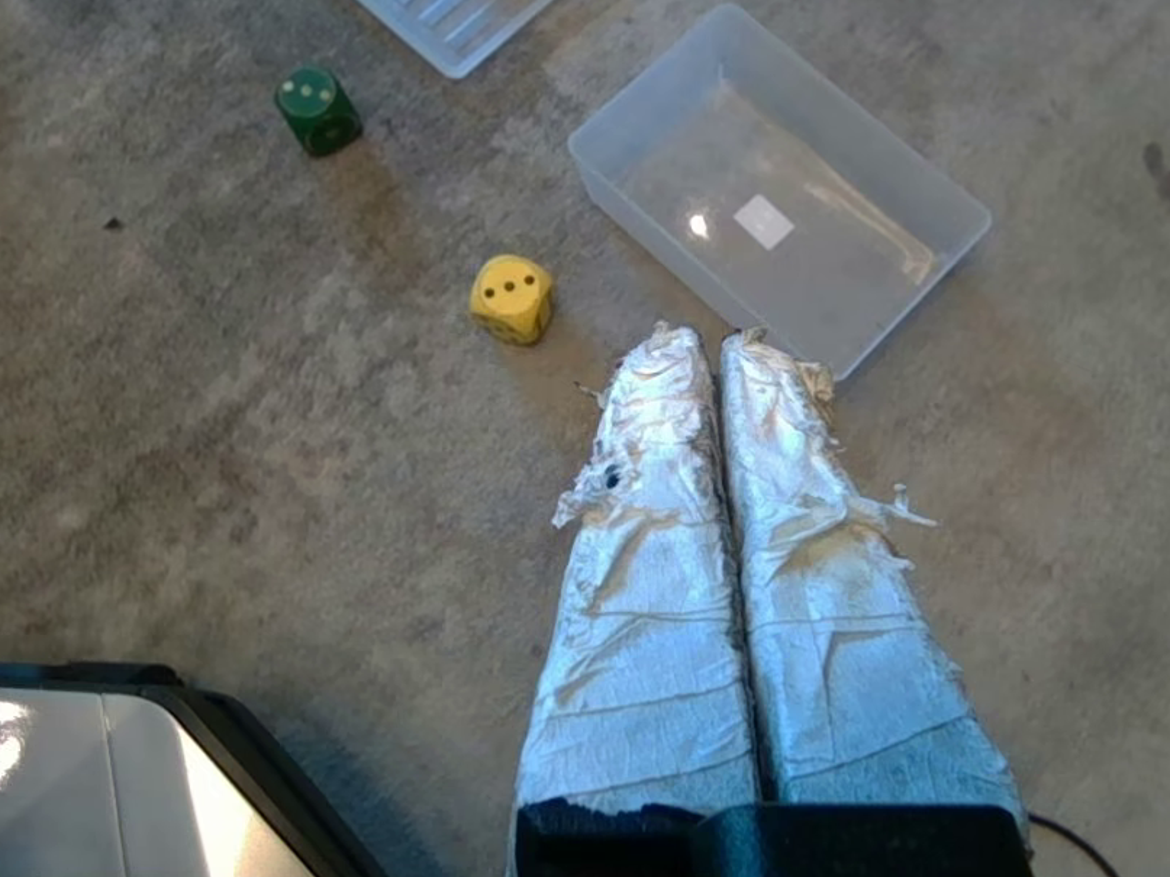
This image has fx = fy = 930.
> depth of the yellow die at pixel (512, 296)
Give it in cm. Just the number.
67.0
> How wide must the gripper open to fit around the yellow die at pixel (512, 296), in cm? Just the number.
6.2
